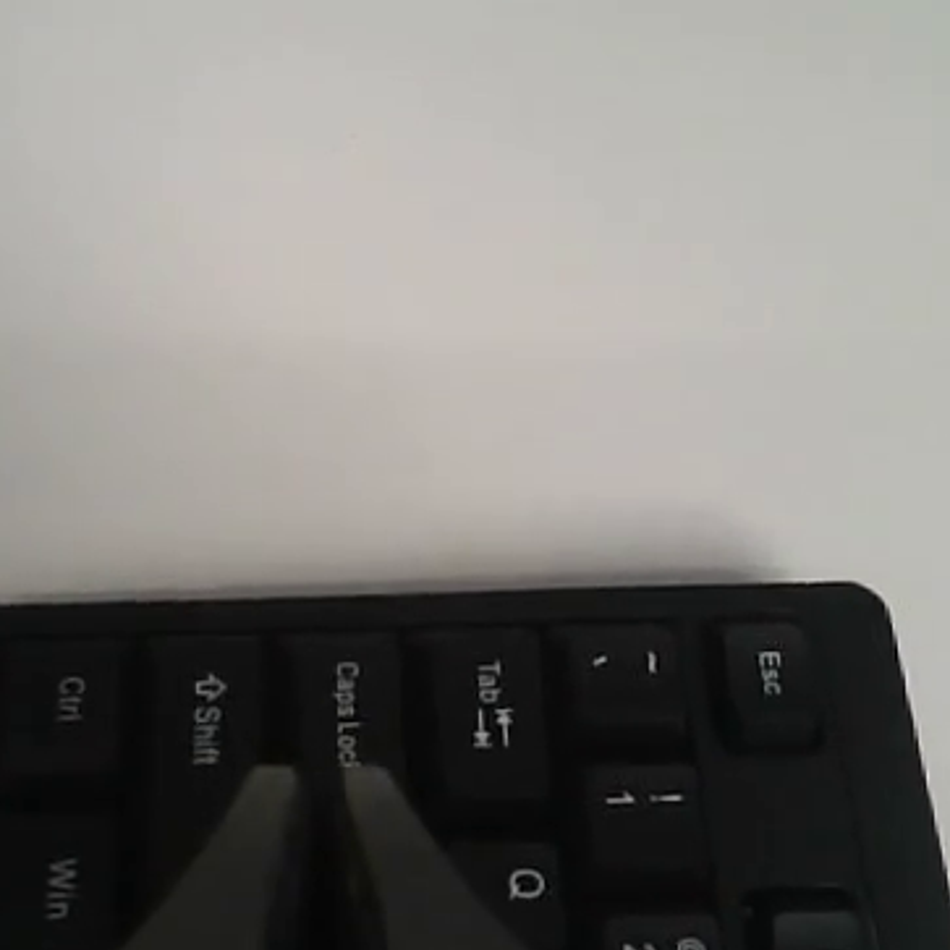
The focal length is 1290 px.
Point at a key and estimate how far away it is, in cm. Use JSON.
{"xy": [480, 671], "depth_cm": 17.3}
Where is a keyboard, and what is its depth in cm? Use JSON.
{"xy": [666, 778], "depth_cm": 16.6}
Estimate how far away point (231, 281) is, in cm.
22.0
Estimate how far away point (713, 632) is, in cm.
17.7
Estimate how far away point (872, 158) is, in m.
0.233
